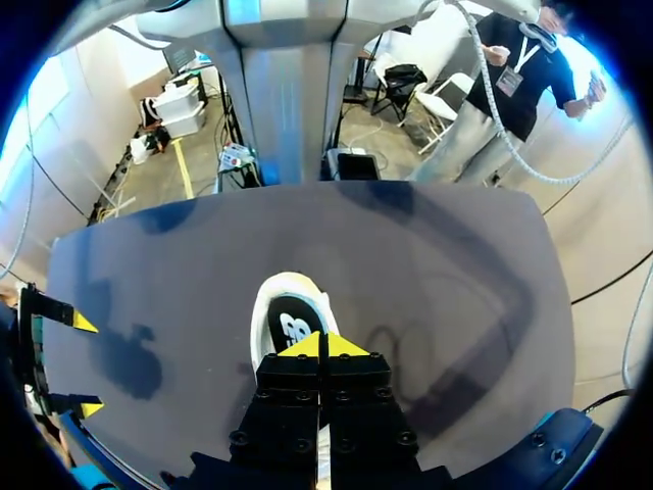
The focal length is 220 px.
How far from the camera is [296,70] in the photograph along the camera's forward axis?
1.227 ft

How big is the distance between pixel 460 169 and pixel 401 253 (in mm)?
956

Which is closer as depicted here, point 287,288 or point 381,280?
point 287,288

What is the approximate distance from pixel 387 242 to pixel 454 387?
0.878ft

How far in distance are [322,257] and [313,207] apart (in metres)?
0.092

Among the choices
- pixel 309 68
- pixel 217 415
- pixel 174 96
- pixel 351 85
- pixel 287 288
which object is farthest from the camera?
pixel 351 85

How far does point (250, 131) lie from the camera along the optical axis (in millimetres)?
599

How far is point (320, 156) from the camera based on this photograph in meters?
0.733

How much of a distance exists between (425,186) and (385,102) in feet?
7.119

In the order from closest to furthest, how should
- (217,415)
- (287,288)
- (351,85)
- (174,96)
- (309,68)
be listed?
1. (287,288)
2. (217,415)
3. (309,68)
4. (174,96)
5. (351,85)

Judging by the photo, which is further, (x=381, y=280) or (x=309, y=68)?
(x=309, y=68)

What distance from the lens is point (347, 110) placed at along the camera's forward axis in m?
1.848

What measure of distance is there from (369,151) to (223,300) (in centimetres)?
161.1

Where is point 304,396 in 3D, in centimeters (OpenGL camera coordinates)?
(-0.7, -5.4, -6.7)

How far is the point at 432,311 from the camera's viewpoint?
0.966ft

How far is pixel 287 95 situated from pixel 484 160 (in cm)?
97.7

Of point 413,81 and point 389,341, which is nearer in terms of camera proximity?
point 389,341

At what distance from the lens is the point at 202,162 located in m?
1.436

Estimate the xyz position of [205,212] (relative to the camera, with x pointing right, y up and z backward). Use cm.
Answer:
(-21.4, 6.7, -34.2)

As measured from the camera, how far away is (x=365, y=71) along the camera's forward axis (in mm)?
1741

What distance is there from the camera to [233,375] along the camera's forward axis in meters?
0.239

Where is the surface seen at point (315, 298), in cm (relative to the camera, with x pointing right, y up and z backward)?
(-0.7, -3.9, -16.9)

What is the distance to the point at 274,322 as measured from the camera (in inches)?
7.20
